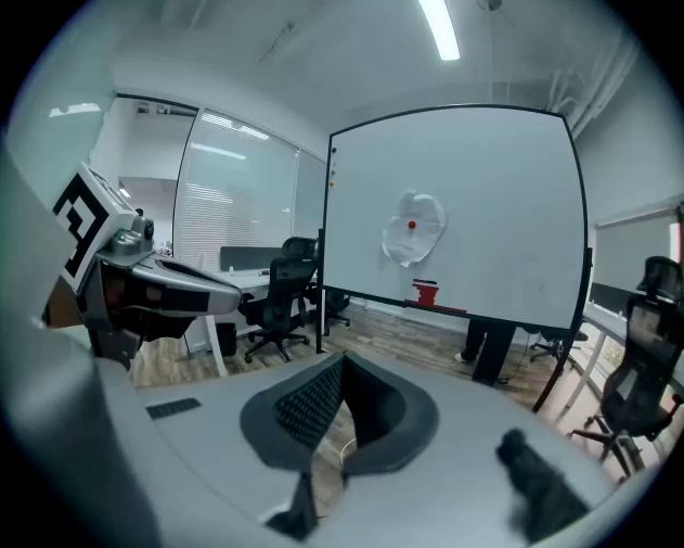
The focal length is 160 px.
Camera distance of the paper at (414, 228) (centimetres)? 61.5 centimeters
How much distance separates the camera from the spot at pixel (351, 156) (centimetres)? 74.2 centimeters
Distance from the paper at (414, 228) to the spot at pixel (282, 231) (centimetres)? 178.8 centimeters
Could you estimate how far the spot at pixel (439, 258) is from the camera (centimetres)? 57.2 centimeters
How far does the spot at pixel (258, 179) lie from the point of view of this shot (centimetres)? 165.2 centimeters
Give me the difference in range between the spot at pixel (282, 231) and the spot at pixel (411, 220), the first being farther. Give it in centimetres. 138.7 centimeters
